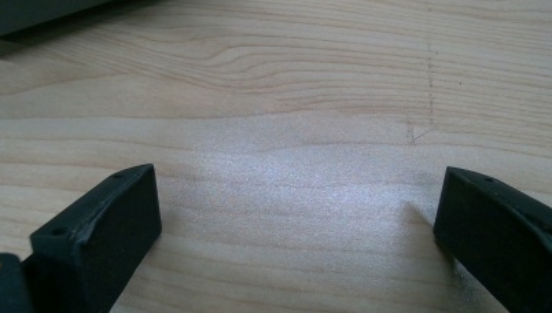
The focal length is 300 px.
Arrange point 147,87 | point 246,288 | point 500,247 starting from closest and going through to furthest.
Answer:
point 500,247 < point 246,288 < point 147,87

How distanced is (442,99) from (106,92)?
6.37 inches

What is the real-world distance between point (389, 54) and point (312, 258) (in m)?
0.108

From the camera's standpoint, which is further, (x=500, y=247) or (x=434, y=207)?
(x=434, y=207)

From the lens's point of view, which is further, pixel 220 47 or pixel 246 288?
pixel 220 47

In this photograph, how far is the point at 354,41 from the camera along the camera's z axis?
15.5cm

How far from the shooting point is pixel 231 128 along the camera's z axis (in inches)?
5.34

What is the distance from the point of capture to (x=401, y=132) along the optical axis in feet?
0.437

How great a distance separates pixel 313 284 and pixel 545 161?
0.111m

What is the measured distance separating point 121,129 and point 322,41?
10.8 cm

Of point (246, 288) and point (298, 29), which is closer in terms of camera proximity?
point (246, 288)

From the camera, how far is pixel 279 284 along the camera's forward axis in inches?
4.32

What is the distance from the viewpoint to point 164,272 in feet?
0.362

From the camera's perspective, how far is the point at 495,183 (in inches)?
2.97

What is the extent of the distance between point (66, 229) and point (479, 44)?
7.44 inches

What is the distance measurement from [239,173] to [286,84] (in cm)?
5.0

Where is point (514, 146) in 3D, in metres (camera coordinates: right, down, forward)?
(0.103, -0.004, 0.130)

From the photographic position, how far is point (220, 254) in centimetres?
11.4

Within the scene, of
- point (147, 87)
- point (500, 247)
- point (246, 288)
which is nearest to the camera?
point (500, 247)

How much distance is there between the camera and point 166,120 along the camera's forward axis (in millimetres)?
138

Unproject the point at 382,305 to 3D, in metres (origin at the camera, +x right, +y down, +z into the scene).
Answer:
(0.038, 0.053, 0.107)

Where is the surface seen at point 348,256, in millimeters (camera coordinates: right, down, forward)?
(27, 38, 114)

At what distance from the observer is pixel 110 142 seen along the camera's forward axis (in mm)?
134
